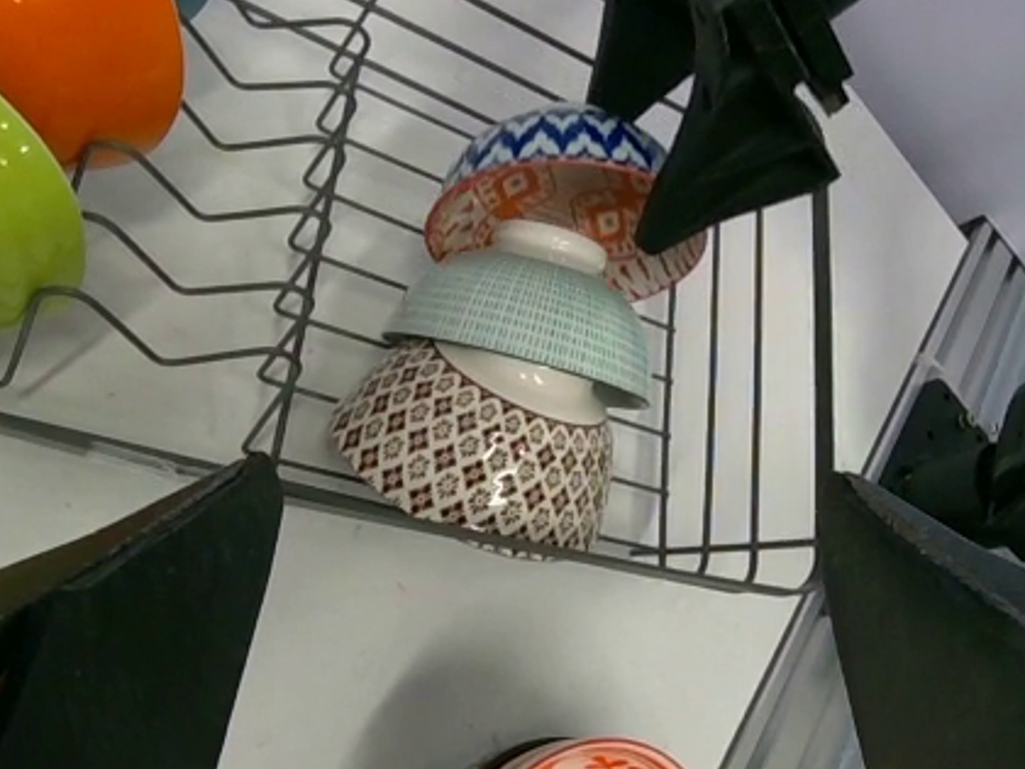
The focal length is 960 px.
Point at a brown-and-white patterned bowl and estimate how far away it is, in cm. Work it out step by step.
Position in the image: (477, 440)
Edge pixels: (337, 410), (609, 469)
Apparent span = sqrt((609 - 337)**2 + (469 - 410)**2) = 278 px
True span ~ 10.3 cm
Depth = focal length * true span / apparent span = 960 * 10.3 / 278 = 35.6 cm
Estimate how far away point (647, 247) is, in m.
0.367
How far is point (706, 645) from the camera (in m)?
0.488
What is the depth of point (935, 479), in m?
0.573
